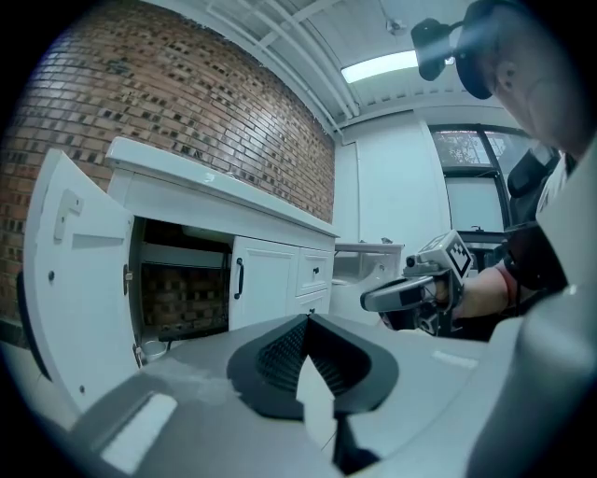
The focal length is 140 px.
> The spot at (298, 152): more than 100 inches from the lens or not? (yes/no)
no
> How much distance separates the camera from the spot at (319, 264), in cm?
77.0 centimetres
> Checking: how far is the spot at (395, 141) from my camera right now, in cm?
150.7 centimetres
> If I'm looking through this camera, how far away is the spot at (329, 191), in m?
1.845 metres
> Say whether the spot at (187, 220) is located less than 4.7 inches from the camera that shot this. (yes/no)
no
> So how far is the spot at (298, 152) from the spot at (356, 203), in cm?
96.9 centimetres
